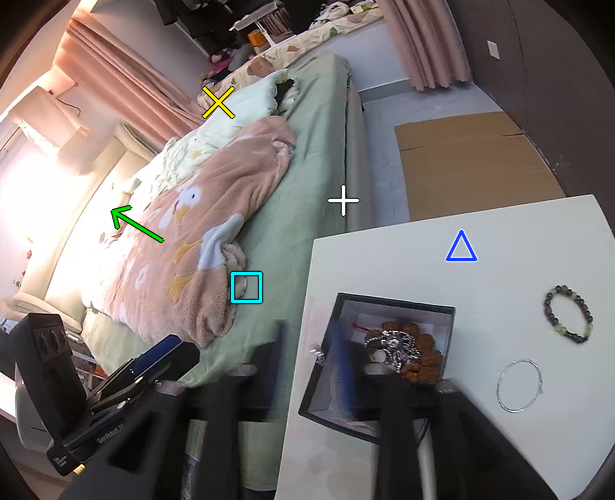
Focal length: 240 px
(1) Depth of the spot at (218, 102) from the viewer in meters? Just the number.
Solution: 1.540
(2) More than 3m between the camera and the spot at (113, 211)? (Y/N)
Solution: N
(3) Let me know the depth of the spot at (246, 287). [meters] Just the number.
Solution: 0.367
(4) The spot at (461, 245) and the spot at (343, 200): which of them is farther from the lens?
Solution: spot at (343, 200)
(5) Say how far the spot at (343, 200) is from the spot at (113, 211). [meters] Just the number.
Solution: 1.423
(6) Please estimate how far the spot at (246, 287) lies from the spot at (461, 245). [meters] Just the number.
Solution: 0.312
